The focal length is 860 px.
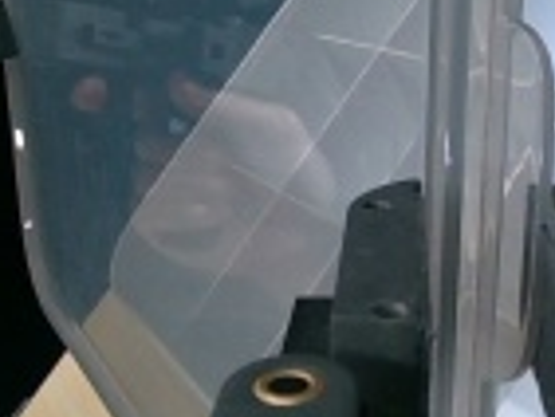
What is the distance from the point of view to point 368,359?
0.248ft

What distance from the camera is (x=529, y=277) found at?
9.4 cm

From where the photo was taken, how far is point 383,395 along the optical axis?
0.249 ft

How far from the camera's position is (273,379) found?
7.4 cm

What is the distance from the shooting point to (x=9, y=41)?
1.197ft

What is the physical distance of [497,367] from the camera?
0.306 ft
